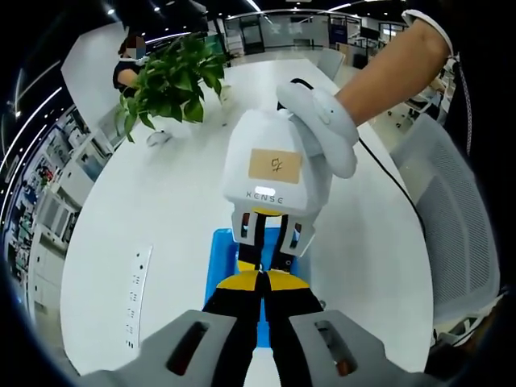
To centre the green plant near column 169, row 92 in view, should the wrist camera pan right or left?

left

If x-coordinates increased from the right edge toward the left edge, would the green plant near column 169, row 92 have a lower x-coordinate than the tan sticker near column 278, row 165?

no

